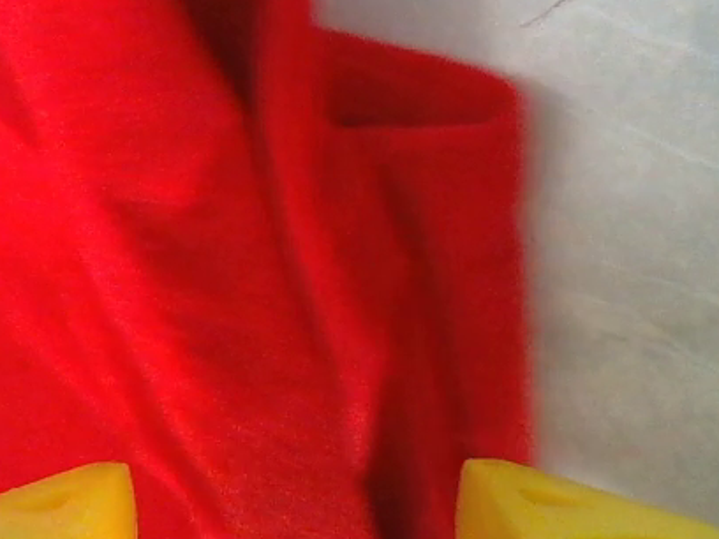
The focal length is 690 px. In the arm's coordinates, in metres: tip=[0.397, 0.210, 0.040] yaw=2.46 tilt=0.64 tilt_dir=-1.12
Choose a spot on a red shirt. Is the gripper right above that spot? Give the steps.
Red shirt: at (134, 254)
Spot straight below the gripper: (355, 445)
Offset right in the image ~ -0.039 m
Offset up in the image ~ 0.028 m
Image right, in the arm's axes = (cos(yaw), sin(yaw)) = (cos(2.46), sin(2.46)) = (-0.777, 0.630)
Image up, in the arm's axes = (-sin(yaw), cos(yaw)) = (-0.630, -0.777)
Move = offset right * image right + offset up * image up = -0.039 * (-0.777, 0.630) + 0.028 * (-0.630, -0.777) = (0.013, -0.046) m
New position = tip + move = (0.397, 0.210) + (0.013, -0.046) = (0.410, 0.164) m
Distance to move = sqrt(0.013**2 + (-0.046)**2) = 0.048 m
Lined up (within 0.02 m)? 0.048 >= 0.02, so no
